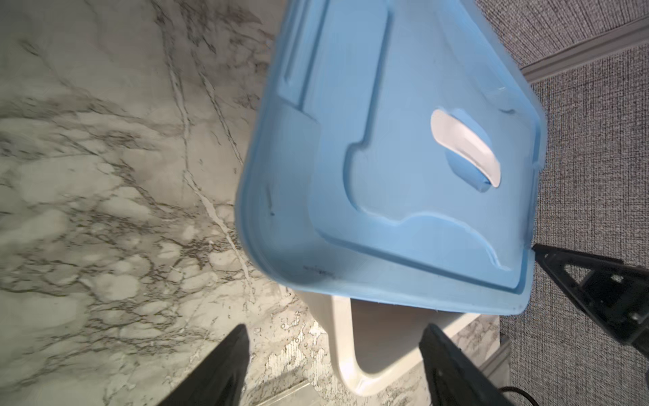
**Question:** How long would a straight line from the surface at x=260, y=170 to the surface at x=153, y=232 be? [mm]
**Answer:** approx. 195 millimetres

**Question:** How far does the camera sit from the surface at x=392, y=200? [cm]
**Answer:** approx. 13.9 centimetres

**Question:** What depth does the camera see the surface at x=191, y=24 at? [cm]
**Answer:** approx. 23.6 centimetres

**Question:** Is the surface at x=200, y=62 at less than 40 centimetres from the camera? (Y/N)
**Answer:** Y

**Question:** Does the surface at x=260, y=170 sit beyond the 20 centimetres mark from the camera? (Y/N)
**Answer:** N

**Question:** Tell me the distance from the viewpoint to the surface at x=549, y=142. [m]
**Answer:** approx. 0.612 metres

